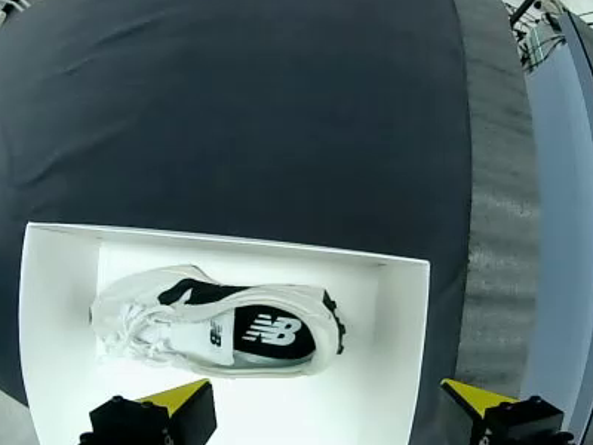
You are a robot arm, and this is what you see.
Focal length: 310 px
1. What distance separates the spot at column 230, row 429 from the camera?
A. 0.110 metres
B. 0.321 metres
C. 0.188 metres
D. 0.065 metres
B.
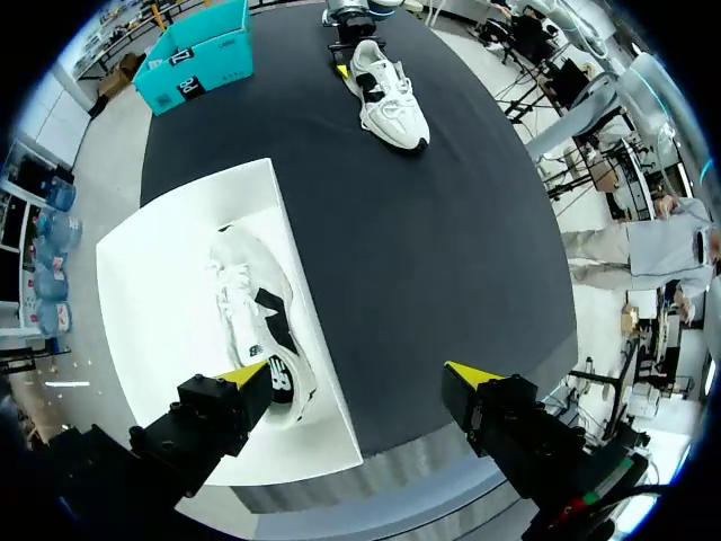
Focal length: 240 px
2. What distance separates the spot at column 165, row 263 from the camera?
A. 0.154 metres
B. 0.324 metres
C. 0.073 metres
B.
